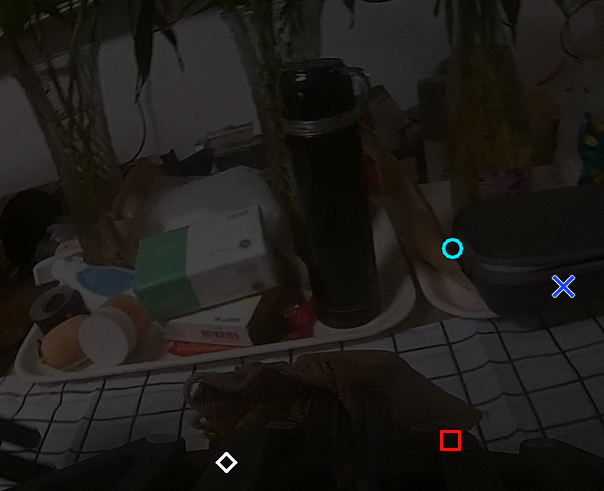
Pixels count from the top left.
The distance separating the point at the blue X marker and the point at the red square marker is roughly 385 mm.
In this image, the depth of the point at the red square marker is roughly 86 mm.
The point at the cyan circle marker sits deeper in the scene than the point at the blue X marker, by 79 mm.
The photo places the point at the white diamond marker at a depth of 81 mm.
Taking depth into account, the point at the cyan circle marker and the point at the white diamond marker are 447 mm apart.
